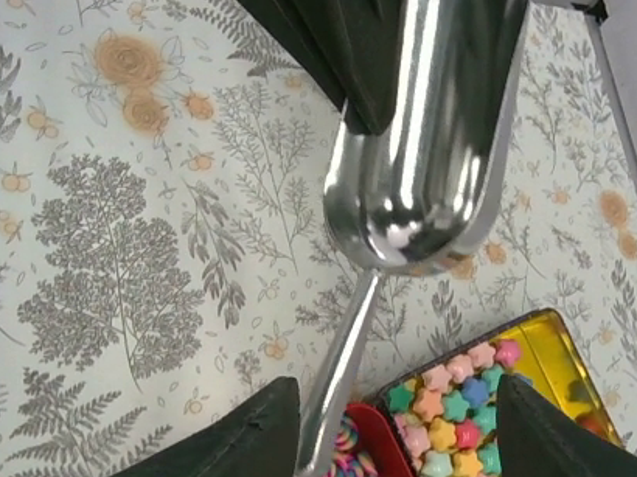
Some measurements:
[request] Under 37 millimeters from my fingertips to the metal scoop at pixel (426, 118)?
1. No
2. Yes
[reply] 1. No
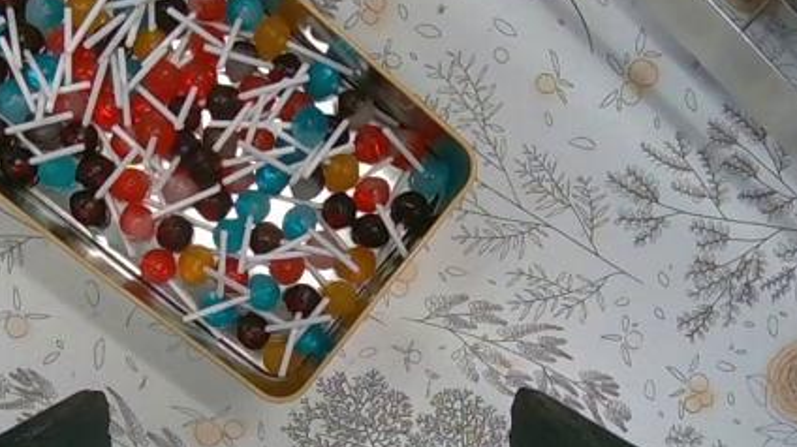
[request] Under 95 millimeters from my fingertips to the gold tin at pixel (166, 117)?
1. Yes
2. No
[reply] 2. No
